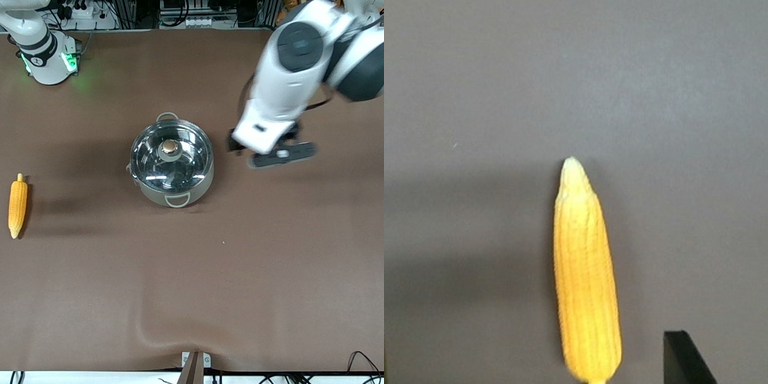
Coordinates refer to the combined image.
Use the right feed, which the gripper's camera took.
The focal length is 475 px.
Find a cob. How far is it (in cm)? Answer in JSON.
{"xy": [585, 281], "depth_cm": 36.7}
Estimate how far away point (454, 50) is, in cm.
39.6
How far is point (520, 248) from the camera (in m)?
0.410
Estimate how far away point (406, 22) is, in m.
0.394
